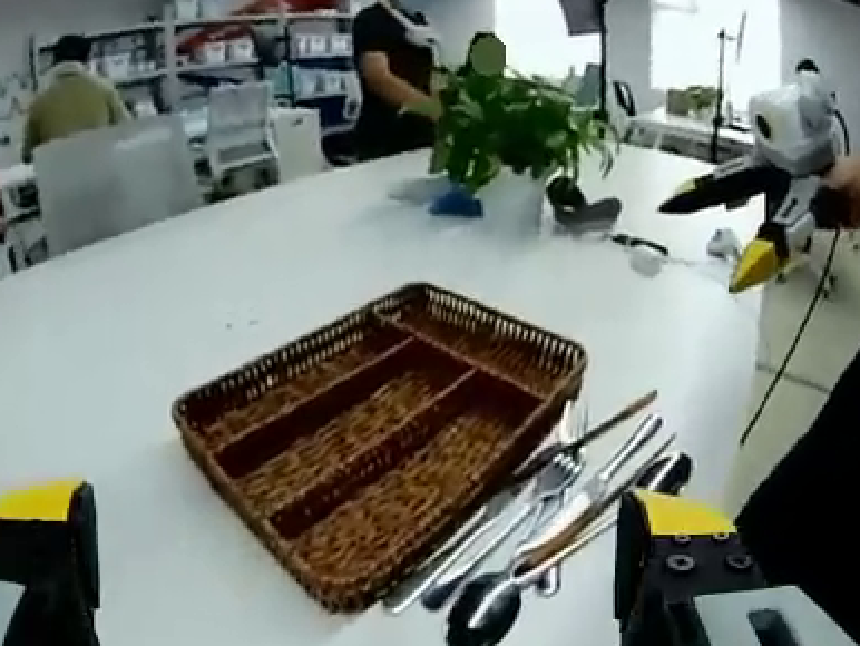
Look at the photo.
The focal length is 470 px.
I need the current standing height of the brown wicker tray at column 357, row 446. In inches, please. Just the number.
2
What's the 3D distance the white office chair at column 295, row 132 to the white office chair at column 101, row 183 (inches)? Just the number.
87
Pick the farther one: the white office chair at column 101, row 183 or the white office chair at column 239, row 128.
white office chair at column 239, row 128
